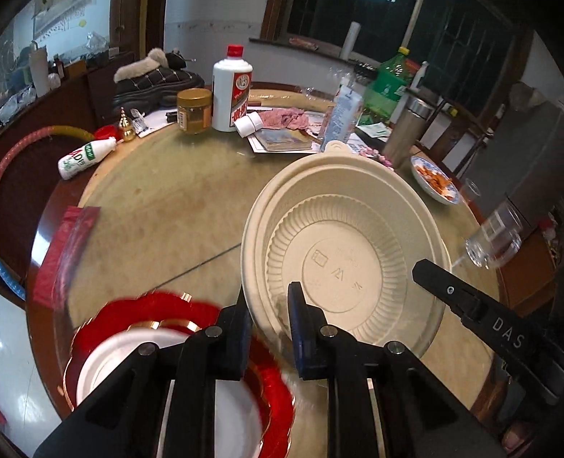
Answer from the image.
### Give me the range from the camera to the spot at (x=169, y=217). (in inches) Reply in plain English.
I'd estimate 12.0 inches.

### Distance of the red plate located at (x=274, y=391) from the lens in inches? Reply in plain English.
The depth is 5.7 inches.

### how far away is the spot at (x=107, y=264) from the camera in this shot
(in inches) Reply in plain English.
Somewhere near 9.3 inches.

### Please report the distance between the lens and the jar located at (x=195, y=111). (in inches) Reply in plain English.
I'd say 14.2 inches.

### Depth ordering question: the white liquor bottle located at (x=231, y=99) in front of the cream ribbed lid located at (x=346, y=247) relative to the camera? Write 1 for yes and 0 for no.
0

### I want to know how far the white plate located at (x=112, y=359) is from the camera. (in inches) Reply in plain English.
4.5 inches from the camera.

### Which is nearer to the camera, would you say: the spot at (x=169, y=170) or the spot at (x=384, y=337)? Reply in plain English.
The spot at (x=384, y=337) is closest.

